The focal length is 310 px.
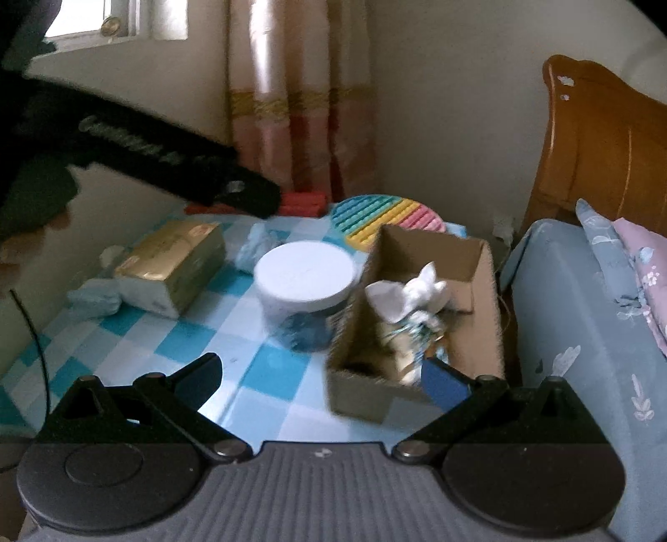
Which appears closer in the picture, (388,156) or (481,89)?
(481,89)

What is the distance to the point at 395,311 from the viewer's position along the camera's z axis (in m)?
0.292

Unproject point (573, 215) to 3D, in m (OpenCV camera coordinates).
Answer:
(0.856, -0.244, 0.794)

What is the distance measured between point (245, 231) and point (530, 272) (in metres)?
0.862

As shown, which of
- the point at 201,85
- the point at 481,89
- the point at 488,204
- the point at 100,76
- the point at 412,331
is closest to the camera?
the point at 412,331

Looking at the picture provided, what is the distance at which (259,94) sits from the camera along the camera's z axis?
1.731 ft

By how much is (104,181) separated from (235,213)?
9.72 inches

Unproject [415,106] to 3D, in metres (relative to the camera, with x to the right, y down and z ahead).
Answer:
(0.326, -0.648, 0.952)

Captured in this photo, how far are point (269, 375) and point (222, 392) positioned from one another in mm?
47

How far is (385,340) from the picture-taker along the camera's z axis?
11.57 inches

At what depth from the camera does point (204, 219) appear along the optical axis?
53.1 centimetres

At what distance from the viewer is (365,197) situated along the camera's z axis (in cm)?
56.7

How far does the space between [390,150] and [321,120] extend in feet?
1.730

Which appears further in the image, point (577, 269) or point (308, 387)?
point (577, 269)

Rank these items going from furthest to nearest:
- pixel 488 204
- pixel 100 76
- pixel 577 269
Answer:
pixel 488 204
pixel 577 269
pixel 100 76

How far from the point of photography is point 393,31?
0.797m

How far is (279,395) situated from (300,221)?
32.7 centimetres

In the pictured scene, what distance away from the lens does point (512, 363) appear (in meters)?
0.875

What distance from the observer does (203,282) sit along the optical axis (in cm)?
37.6

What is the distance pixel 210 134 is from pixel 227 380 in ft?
1.904

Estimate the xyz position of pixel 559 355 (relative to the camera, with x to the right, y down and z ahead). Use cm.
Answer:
(55.0, 16.2, 56.3)

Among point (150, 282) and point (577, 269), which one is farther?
point (577, 269)

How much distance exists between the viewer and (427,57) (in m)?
0.824
